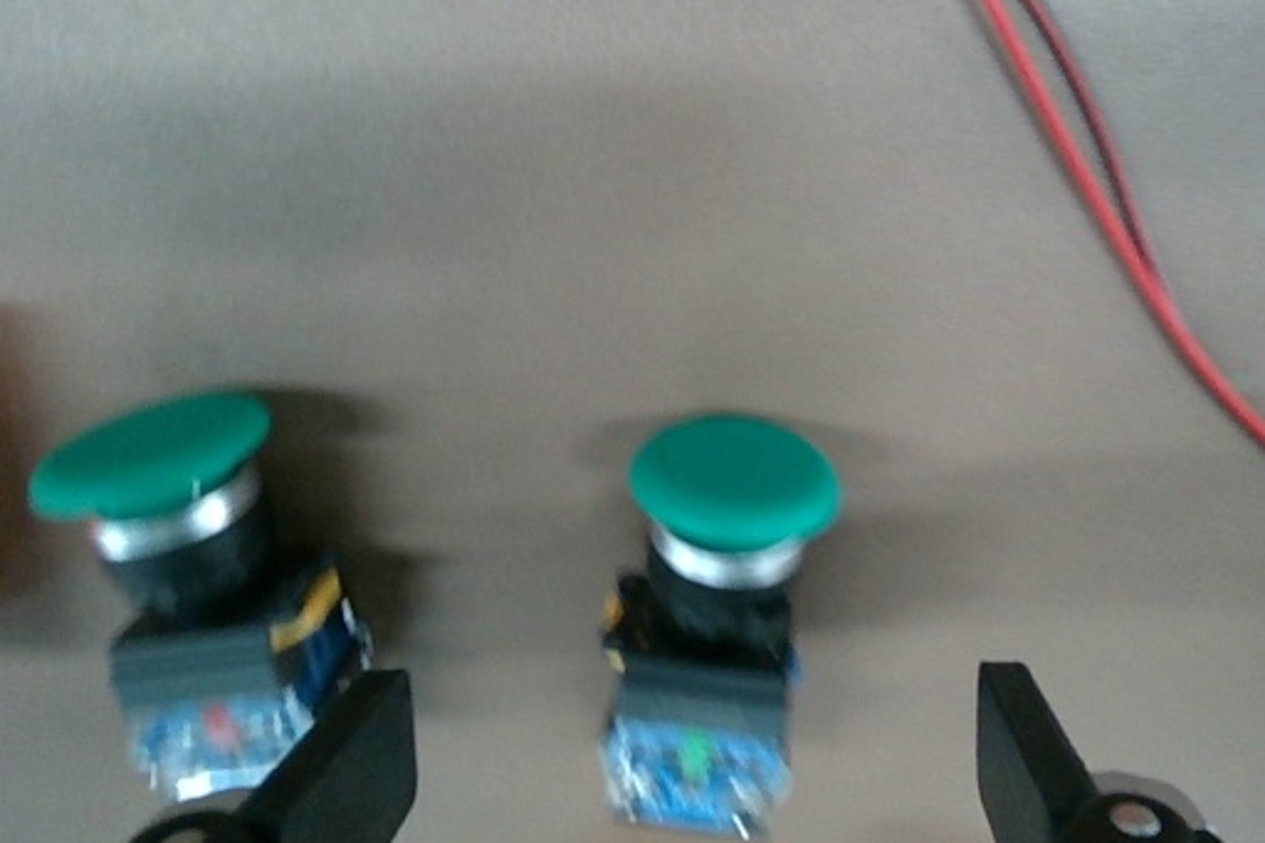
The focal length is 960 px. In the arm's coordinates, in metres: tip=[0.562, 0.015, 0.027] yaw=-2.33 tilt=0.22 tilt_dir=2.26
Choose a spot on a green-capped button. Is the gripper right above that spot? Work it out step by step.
Green-capped button: at (156, 456)
Where the gripper would land: (708, 631)
Offset right in the picture: about -0.099 m
Offset up in the picture: about 0.036 m
Picture right, in the arm's axes = (cos(yaw), sin(yaw)) = (cos(-2.33), sin(-2.33)) = (-0.688, -0.725)
Picture up, in the arm's axes = (-sin(yaw), cos(yaw)) = (0.725, -0.688)
Move = offset right * picture right + offset up * picture up = -0.099 * (-0.688, -0.725) + 0.036 * (0.725, -0.688) = (0.094, 0.047) m
New position = tip + move = (0.562, 0.015) + (0.094, 0.047) = (0.656, 0.062) m
Distance to move = sqrt(0.094^2 + 0.047^2) = 0.105 m
Lined up (within 0.02 m)? 0.105 >= 0.02, so no
